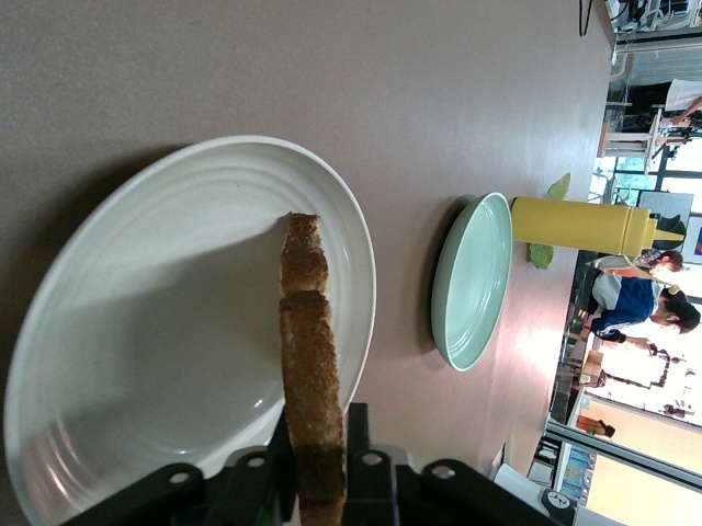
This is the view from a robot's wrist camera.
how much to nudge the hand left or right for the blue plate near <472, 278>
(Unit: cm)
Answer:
right 15.0 cm
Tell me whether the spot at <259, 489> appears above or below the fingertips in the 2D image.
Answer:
below
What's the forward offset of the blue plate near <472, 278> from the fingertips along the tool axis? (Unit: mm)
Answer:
347 mm
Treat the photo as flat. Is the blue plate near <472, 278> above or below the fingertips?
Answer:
above
